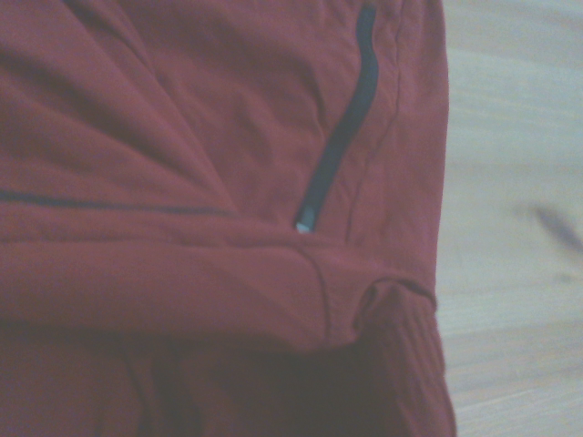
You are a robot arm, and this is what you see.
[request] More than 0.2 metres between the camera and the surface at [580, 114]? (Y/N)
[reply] Y
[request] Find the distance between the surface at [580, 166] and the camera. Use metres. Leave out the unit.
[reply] 0.378
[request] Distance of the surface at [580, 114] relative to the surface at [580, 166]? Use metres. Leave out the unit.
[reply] 0.043
